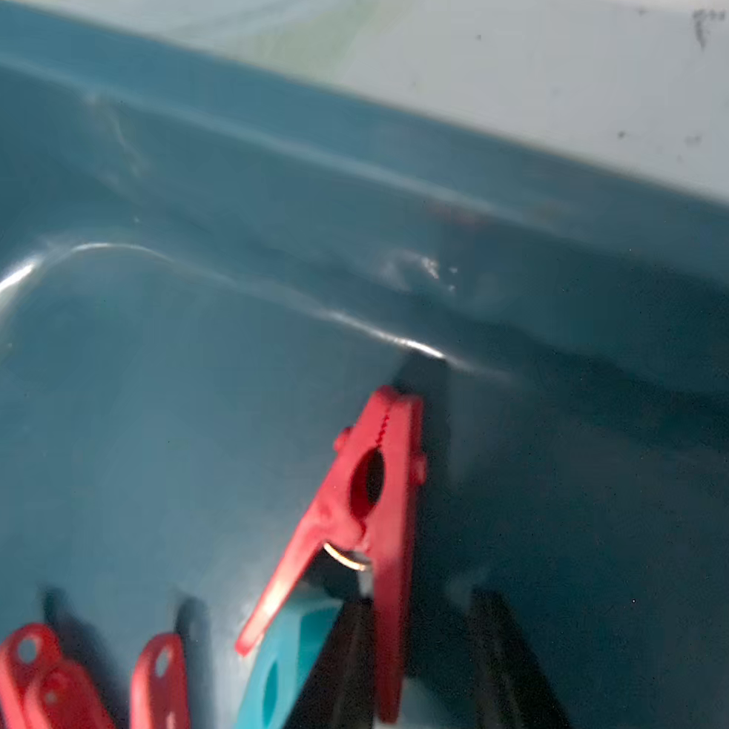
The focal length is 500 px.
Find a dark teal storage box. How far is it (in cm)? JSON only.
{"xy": [70, 262], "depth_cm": 11.5}
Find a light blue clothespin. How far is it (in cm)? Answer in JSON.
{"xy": [292, 642], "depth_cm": 9.3}
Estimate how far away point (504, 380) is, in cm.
10.0
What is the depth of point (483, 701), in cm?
8.1
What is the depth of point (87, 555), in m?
0.114
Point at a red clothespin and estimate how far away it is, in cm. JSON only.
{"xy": [159, 676], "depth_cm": 10.3}
